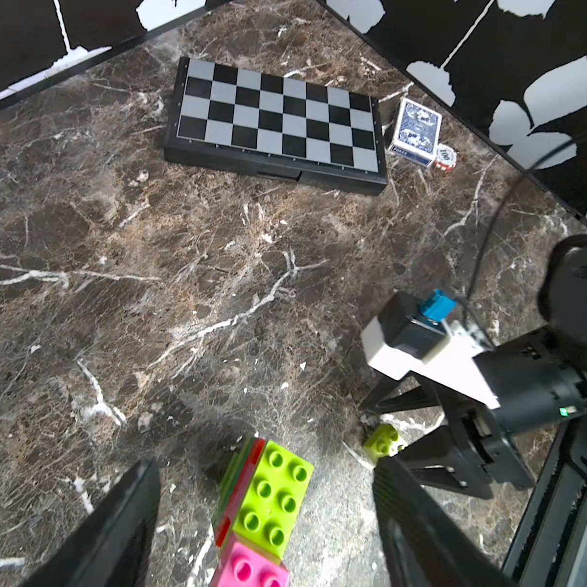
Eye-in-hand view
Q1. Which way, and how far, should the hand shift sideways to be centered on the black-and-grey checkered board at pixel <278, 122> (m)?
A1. right: 0.023

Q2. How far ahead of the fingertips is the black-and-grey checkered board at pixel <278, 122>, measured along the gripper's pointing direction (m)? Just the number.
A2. 0.406

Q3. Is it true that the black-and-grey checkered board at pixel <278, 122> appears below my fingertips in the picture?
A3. no

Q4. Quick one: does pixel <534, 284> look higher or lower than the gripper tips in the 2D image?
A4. higher

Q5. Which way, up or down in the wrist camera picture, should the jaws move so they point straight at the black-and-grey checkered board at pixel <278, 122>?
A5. up

